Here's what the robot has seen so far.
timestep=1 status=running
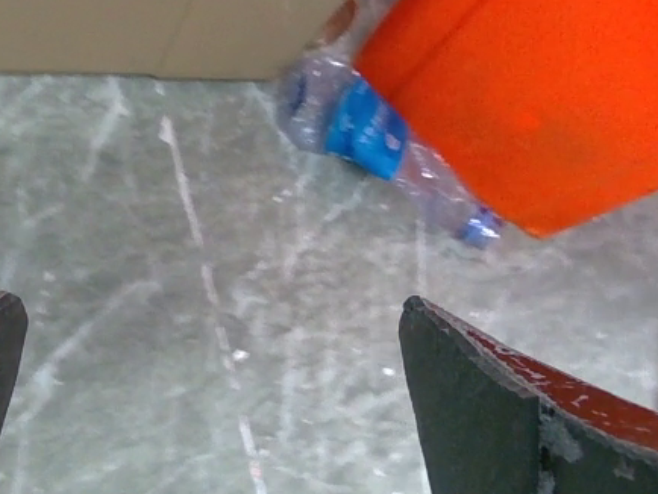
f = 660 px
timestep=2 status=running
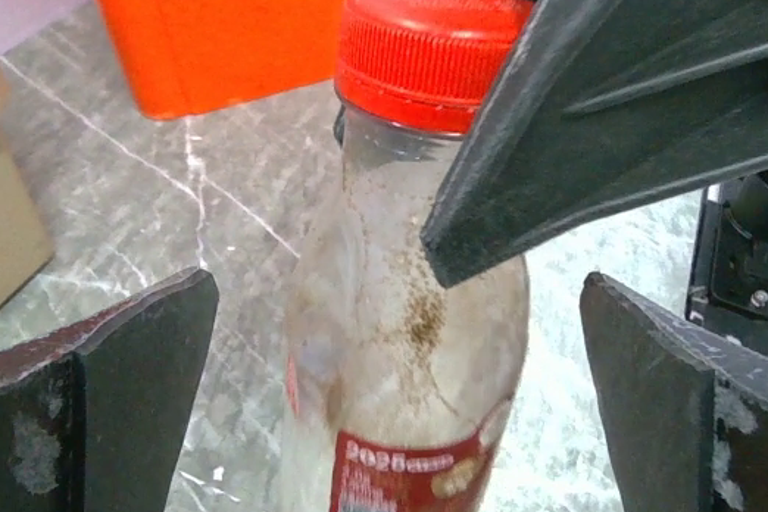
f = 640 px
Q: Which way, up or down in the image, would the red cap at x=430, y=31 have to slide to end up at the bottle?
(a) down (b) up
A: (a)
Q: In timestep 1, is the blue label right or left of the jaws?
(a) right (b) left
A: (a)
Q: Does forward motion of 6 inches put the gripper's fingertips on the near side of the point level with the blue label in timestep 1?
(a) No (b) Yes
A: (b)
